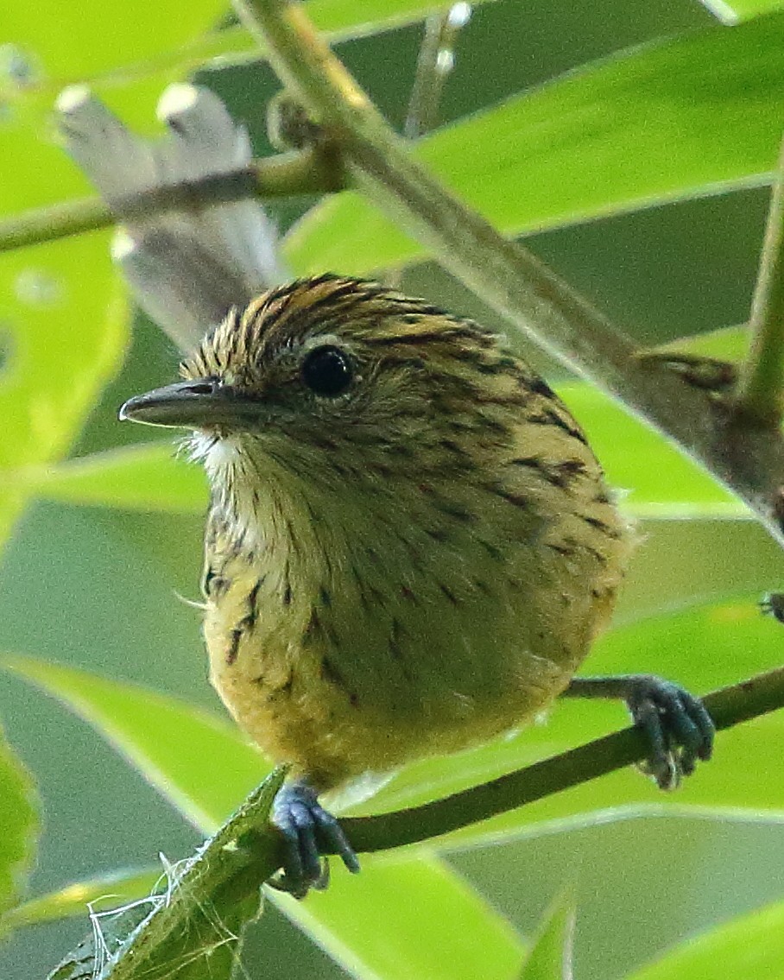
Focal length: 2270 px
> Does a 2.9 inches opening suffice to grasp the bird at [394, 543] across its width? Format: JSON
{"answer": true}
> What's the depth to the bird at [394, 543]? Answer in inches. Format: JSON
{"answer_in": 10.2}
